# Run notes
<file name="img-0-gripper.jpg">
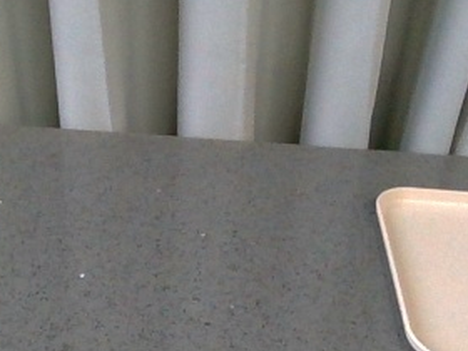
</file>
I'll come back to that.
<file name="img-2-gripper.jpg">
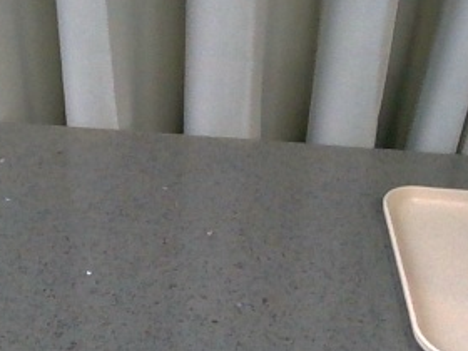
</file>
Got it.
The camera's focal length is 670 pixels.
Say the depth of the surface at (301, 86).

It's 71.7 centimetres away.

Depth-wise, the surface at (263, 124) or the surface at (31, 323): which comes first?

The surface at (31, 323).

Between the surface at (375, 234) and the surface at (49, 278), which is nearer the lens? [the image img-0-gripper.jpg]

The surface at (49, 278) is closer.

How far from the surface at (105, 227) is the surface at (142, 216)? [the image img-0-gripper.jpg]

Roughly 3.6 centimetres.

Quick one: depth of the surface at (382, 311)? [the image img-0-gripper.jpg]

Approximately 48.1 centimetres.

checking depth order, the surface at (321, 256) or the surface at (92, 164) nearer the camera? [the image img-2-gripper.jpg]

Should be the surface at (321, 256).

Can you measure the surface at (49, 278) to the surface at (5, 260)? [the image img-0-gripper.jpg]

Around 4.3 centimetres, point to point.

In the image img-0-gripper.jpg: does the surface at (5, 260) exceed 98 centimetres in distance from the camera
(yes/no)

No

